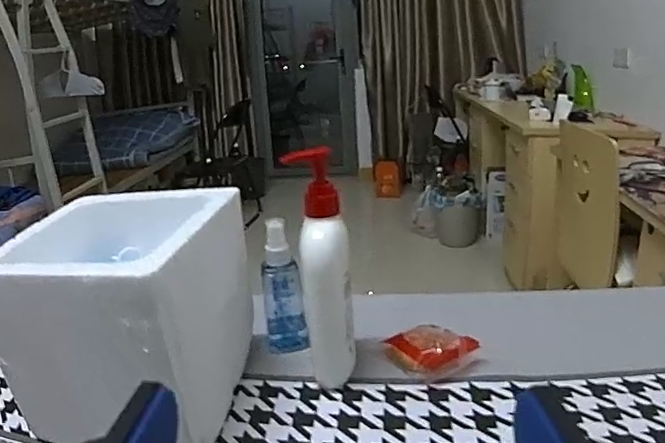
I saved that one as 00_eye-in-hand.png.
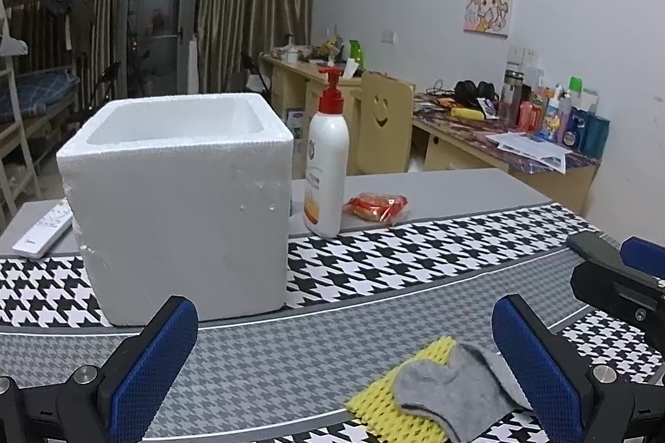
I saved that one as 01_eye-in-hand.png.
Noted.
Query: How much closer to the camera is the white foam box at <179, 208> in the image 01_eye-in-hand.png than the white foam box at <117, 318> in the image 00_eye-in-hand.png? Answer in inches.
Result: 2.4
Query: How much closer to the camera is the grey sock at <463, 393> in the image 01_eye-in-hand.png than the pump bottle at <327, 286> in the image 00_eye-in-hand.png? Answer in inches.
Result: 6.9
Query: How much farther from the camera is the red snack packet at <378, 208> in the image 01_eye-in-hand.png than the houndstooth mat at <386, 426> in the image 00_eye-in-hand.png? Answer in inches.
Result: 3.6
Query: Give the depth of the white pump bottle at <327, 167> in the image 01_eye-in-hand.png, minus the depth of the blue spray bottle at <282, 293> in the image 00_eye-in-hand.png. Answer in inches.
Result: -2.9
